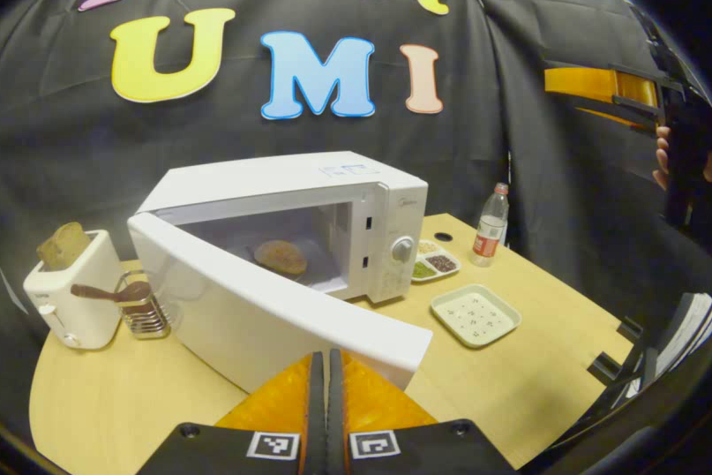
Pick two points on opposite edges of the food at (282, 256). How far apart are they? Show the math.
Physical span ~ 11.4 cm
Edge pixels: (258, 246), (306, 267)
Apparent span = sqrt((306 - 258)**2 + (267 - 246)**2) = 52 px
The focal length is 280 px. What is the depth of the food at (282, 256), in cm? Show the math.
Depth = focal length * physical span / apparent span = 280 * 11.4 / 52 = 61.4 cm
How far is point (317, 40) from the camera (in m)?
0.66
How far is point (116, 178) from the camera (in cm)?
56.8
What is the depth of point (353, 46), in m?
0.70
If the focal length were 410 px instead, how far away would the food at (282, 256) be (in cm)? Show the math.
Depth = focal length * physical span / apparent span = 410 * 11.4 / 52 = 89.9 cm
